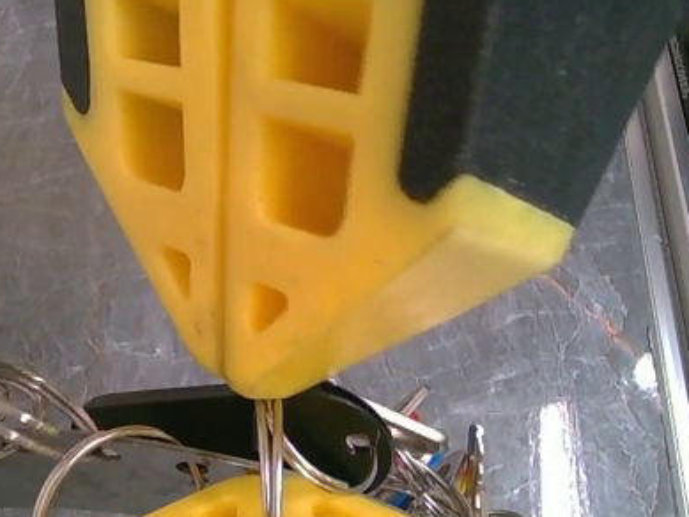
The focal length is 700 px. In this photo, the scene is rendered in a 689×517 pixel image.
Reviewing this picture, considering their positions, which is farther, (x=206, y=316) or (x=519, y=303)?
(x=519, y=303)

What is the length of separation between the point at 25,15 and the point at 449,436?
29.8 centimetres

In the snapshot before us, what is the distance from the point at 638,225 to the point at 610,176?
2.8 cm

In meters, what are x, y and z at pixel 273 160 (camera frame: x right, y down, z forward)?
(-0.007, -0.009, 0.066)

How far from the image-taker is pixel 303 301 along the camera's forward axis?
0.07m

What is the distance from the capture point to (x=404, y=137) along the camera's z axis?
0.182ft

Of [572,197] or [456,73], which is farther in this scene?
[572,197]

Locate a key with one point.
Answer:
[186, 420]

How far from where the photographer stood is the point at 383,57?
5.5 centimetres

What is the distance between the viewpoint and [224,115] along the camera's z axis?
67 millimetres

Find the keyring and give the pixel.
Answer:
[271, 473]

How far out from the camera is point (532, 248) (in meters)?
0.07

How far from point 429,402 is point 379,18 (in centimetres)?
22.3

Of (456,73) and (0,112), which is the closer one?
(456,73)

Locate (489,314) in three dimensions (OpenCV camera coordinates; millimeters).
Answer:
(57, 22, 286)

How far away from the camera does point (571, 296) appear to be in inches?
11.61

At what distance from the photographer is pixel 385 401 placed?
26.1cm

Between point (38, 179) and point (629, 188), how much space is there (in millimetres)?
267

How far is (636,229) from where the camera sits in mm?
318
